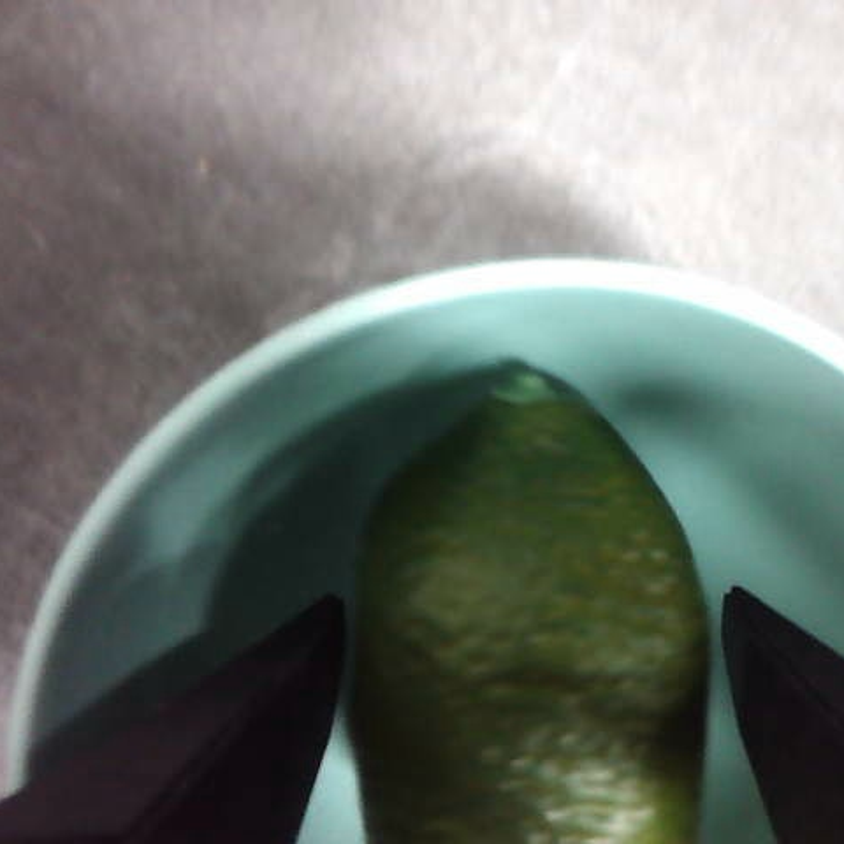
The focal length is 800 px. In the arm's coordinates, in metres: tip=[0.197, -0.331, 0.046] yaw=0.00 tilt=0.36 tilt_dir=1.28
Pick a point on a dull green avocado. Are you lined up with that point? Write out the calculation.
Dull green avocado: pixel (524, 616)
Spot straight below the gripper: (543, 614)
Error right in the picture ≈ -0.006 m
Error up in the picture ≈ 0.007 m
Picture right, in the arm's axes = (cos(yaw), sin(yaw)) = (cos(0.00), sin(0.00)) = (1.000, 0.000)
Picture up, in the arm's axes = (-sin(yaw), cos(yaw)) = (0.000, 1.000)
Move = error right · picture right + error up · picture up = -0.006 · (1.000, 0.000) + 0.007 · (0.000, 1.000) = (-0.006, 0.007) m
Goal = tip + move = (0.197, -0.331) + (-0.006, 0.007) = (0.191, -0.324) m
Length of the move = √((-0.006)² + 0.007²) = 0.009 m
Lined up (within 0.02 m)? 0.009 < 0.02, so yes
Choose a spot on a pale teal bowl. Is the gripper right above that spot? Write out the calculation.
Pale teal bowl: pixel (841, 494)
Spot straight below the gripper: (543, 614)
Error right in the picture ≈ 0.041 m
Error up in the picture ≈ 0.019 m
Picture right, in the arm's axes = (cos(yaw), sin(yaw)) = (cos(0.00), sin(0.00)) = (1.000, 0.000)
Picture up, in the arm's axes = (-sin(yaw), cos(yaw)) = (0.000, 1.000)
Move = error right · picture right + error up · picture up = 0.041 · (1.000, 0.000) + 0.019 · (0.000, 1.000) = (0.041, 0.019) m
Goal = tip + move = (0.197, -0.331) + (0.041, 0.019) = (0.238, -0.312) m
Length of the move = √(0.041² + 0.019²) = 0.045 m
Lined up (within 0.02 m)? 0.045 ≥ 0.02, so no
